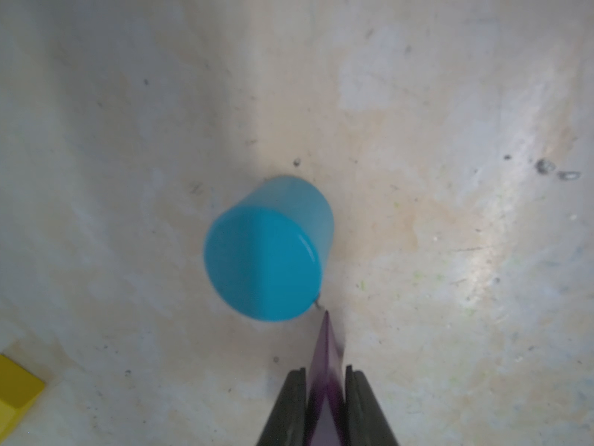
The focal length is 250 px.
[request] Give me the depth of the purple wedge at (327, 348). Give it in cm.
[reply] 8 cm.
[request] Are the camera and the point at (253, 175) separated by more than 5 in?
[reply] No.
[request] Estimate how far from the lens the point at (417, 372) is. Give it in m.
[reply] 0.09 m.
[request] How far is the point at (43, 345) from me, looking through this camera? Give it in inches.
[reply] 5 in.
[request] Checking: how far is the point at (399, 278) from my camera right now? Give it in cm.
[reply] 8 cm.
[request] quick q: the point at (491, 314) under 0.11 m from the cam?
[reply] Yes.
